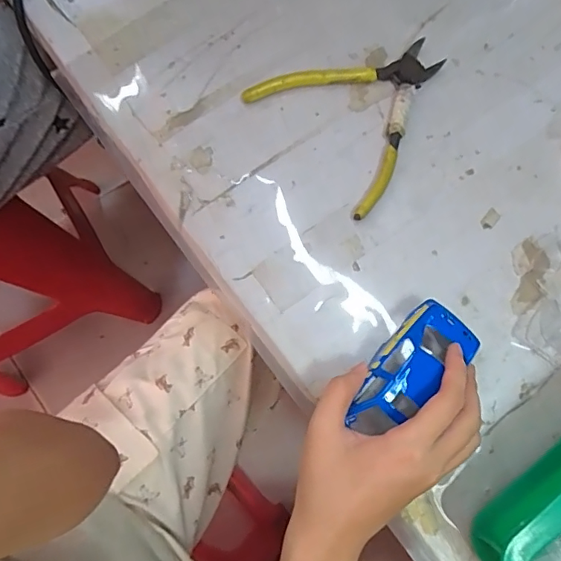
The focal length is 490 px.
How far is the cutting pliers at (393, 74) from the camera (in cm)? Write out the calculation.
Edge pixels: (248, 87), (368, 215)
Physical size across the view ≈ 13.3 cm
Size in pixels = √((368 - 248)² + (215 - 87)²) = 175 px
Distance from the camera = focal length · physical size / size in pixels = 490 · 13.3 / 175 = 37.2 cm
